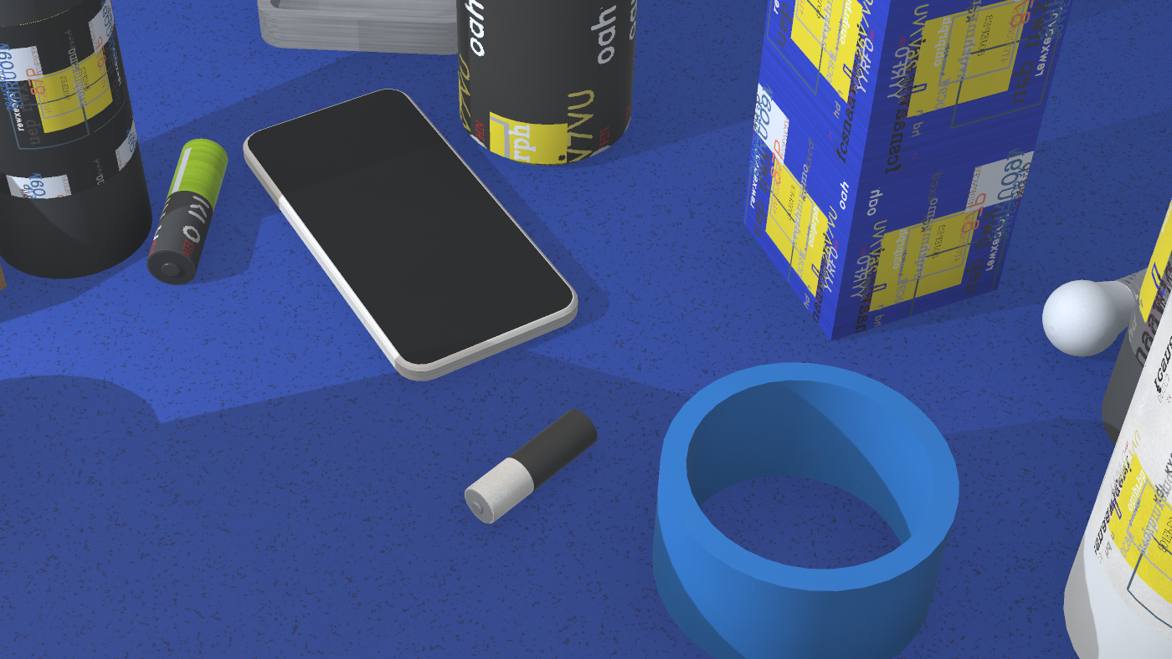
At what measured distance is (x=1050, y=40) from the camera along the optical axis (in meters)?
0.593

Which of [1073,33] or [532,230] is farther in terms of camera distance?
[1073,33]

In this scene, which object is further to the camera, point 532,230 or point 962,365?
point 532,230

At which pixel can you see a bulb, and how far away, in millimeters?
(1090,314), 635 millimeters

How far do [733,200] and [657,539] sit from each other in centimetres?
19.1

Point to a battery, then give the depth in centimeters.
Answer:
[531,466], 59.4 centimeters

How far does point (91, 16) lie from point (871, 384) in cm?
29.0

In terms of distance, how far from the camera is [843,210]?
2.026 ft

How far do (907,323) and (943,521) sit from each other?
0.465 ft

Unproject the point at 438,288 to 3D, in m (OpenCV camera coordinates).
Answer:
(-0.055, -0.015, 0.659)

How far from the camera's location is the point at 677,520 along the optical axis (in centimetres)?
53.6

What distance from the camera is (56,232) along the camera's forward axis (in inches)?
25.72

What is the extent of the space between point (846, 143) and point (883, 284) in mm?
67

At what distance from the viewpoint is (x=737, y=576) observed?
0.524 meters

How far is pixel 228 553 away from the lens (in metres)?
0.582

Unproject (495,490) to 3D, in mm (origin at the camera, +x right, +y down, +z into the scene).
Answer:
(-30, 53, 585)

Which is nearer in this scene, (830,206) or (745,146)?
(830,206)

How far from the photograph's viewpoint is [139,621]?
0.562m

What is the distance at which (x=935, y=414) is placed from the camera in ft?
2.076
